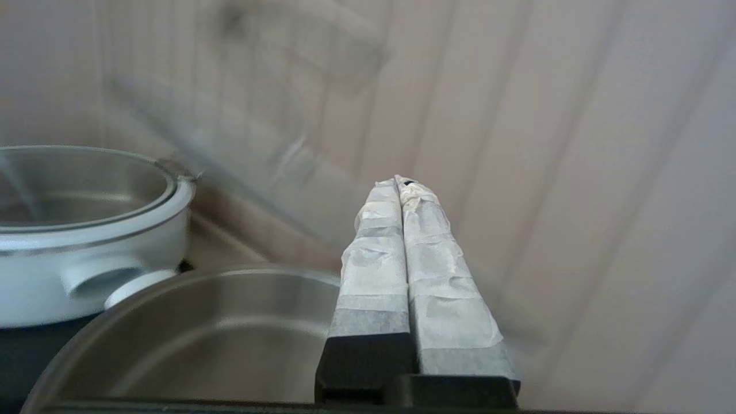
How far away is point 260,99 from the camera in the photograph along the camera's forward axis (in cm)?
55.9

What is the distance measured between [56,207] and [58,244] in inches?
10.39

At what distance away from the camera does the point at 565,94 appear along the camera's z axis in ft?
1.080

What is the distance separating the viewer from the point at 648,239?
1.038ft

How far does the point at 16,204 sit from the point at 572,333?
77.5 cm

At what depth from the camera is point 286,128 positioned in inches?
21.32

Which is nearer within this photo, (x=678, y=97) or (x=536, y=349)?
(x=678, y=97)

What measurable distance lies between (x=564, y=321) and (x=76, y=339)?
0.445 meters

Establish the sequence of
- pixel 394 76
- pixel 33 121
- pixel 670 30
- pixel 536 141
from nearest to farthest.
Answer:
1. pixel 670 30
2. pixel 536 141
3. pixel 394 76
4. pixel 33 121

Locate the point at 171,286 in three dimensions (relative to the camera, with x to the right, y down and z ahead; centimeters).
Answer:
(-20.4, 8.1, 37.8)

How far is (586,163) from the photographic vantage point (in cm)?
33.2

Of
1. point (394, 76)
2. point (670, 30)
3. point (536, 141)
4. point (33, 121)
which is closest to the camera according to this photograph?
point (670, 30)

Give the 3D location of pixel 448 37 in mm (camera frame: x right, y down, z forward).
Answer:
(83, -178, 379)

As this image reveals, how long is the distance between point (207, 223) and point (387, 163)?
1.281 feet

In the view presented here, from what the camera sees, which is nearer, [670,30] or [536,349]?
[670,30]

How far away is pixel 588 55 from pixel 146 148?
81.6 cm

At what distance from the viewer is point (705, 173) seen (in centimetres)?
28.6

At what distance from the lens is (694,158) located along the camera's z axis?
0.288 metres

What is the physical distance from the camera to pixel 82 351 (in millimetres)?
292

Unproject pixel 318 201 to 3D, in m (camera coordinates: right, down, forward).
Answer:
(-0.073, -0.010, 0.537)

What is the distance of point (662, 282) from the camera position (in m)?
0.317

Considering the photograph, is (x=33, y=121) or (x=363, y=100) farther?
(x=33, y=121)

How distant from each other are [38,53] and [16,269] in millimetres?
574
